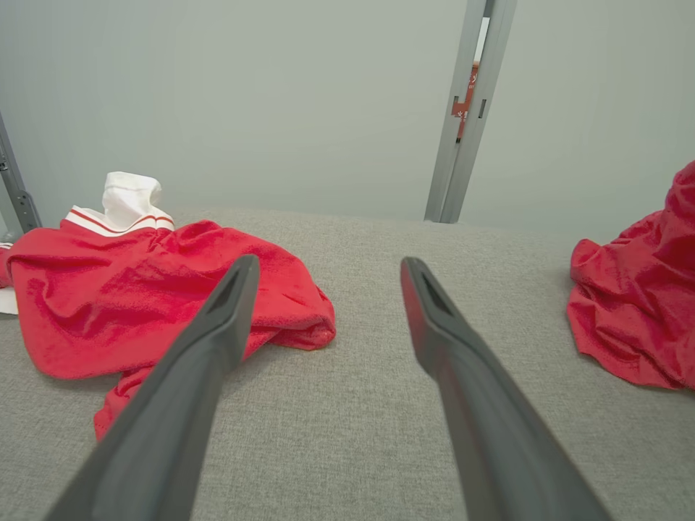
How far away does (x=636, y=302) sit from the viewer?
0.30 meters

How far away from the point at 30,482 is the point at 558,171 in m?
0.88

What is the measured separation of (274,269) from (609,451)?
24.9 centimetres

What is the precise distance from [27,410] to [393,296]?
0.28 metres

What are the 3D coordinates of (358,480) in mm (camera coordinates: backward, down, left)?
(-197, 121, -6)

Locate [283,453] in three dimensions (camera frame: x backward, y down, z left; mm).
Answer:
(-203, 112, 37)

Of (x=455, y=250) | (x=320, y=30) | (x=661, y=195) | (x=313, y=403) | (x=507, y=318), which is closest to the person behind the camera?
(x=313, y=403)

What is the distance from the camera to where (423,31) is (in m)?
0.62

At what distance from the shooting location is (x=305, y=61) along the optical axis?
639mm

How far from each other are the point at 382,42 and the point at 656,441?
65.4 cm

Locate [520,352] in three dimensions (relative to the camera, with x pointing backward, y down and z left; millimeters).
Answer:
(-282, 70, -132)

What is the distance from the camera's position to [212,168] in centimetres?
74.4

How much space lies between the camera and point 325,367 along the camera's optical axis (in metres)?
0.25

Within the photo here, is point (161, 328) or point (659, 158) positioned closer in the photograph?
point (161, 328)

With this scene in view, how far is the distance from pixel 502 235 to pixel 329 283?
259 millimetres

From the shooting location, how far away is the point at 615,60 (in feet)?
2.08

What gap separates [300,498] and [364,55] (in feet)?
2.21

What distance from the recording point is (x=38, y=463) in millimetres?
180

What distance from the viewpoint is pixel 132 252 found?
10.78 inches

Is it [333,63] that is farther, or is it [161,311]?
[333,63]

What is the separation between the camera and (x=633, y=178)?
745 mm

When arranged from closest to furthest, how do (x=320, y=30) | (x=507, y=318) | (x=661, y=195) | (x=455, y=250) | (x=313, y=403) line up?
(x=313, y=403) < (x=507, y=318) < (x=455, y=250) < (x=320, y=30) < (x=661, y=195)

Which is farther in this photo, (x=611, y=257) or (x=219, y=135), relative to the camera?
(x=219, y=135)
